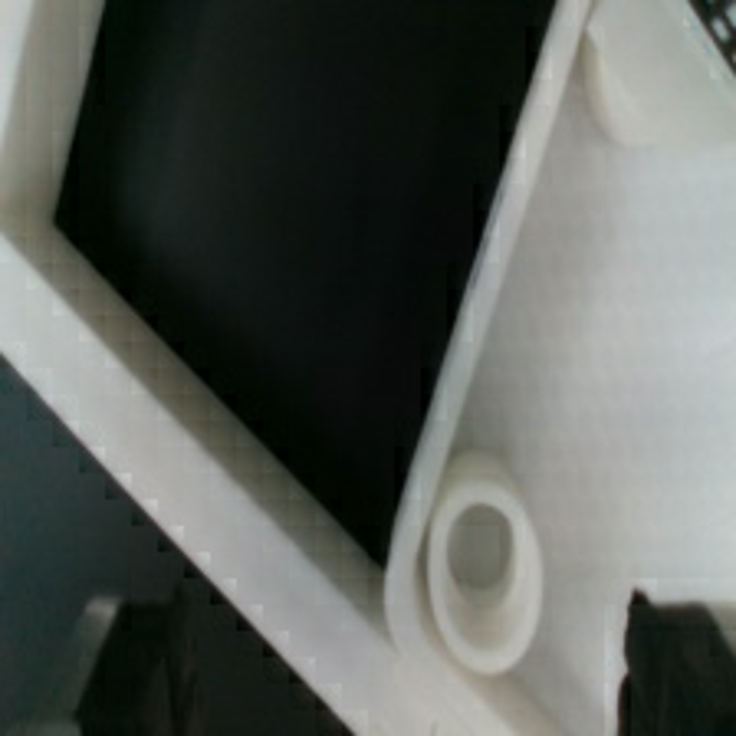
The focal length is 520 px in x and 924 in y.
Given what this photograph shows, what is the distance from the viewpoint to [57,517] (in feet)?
0.654

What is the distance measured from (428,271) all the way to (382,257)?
0.016 meters

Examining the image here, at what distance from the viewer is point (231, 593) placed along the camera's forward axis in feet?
0.547

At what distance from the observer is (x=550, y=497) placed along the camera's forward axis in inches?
6.93

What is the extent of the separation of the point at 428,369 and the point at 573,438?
0.163 feet

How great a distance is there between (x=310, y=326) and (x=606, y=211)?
0.101 meters

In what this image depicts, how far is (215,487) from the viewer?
0.166 m

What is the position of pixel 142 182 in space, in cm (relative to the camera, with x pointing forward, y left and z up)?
(18.8, 8.3, 3.7)

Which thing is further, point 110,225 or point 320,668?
point 110,225

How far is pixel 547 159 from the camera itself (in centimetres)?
16.9

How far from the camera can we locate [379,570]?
0.184 m

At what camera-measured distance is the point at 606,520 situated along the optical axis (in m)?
0.174

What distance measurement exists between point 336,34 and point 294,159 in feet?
0.091

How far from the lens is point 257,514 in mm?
164

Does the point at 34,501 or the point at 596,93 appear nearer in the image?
the point at 596,93

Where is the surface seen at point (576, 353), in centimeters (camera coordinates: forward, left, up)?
(17.2, -6.7, 0.2)

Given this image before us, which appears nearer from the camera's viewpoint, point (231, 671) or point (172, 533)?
point (172, 533)

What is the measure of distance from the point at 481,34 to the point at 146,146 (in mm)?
119

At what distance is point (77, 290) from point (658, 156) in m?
0.192

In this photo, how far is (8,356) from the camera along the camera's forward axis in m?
0.168

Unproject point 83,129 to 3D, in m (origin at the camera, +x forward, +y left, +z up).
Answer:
(0.189, 0.105, 0.048)
